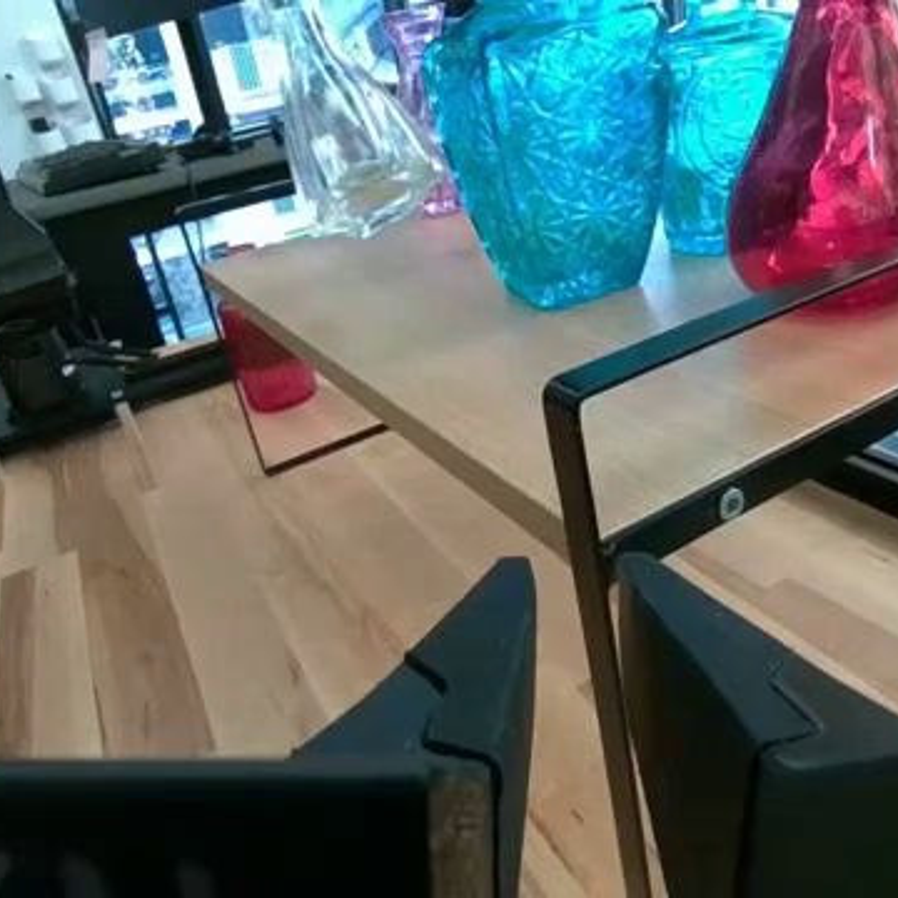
Prompt: If this photo were rotated 90 degrees clockwise, would the red vase located at x=851, y=178 end up nearer the top or bottom?
Response: bottom

Prompt: If this photo were flipped left-to-right, would the red vase located at x=851, y=178 be to the left or right of the large teal-blue vase located at x=547, y=76?
Response: left

